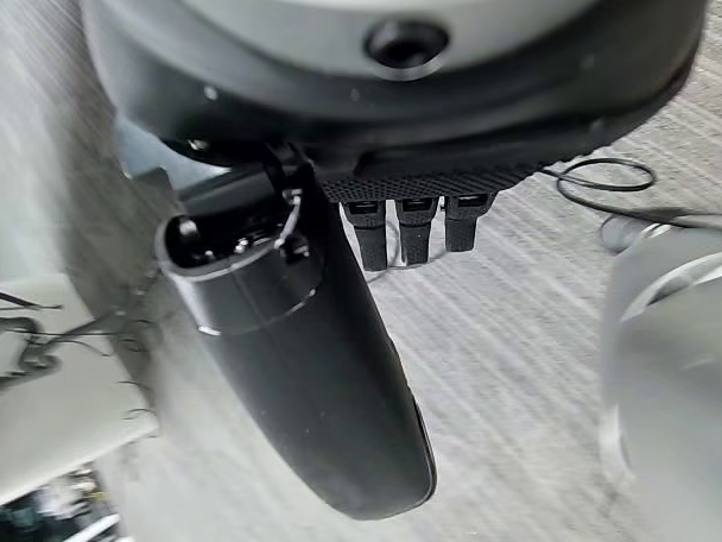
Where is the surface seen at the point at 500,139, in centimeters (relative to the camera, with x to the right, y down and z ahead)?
(2.4, -2.2, 6.2)

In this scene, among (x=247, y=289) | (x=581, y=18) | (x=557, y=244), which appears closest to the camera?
(x=581, y=18)

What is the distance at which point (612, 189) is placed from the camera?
533 millimetres

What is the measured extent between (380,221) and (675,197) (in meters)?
0.562

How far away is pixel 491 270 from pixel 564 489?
0.418 metres

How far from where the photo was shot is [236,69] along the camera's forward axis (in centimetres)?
5.1

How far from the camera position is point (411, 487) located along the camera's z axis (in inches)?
3.97

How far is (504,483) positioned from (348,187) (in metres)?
0.816

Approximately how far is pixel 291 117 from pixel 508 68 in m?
0.032

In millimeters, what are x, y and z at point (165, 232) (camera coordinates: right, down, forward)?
(-37, -7, 69)

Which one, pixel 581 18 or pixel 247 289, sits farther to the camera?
pixel 247 289

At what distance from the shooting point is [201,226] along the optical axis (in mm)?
68

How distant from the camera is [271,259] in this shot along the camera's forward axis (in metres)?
0.065

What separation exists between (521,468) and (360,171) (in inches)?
30.86

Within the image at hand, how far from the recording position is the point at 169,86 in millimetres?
55

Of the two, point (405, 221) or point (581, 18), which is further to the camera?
point (405, 221)

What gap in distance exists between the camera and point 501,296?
2.094ft

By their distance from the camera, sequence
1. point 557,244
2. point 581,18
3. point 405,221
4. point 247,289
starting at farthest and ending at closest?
point 557,244
point 405,221
point 247,289
point 581,18

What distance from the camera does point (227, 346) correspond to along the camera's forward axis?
7.2 cm

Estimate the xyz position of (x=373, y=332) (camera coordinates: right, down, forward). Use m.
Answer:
(0.003, 0.015, 0.089)

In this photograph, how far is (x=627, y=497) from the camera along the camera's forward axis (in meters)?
0.574

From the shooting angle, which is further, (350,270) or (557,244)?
(557,244)

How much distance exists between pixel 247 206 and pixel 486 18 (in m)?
0.046
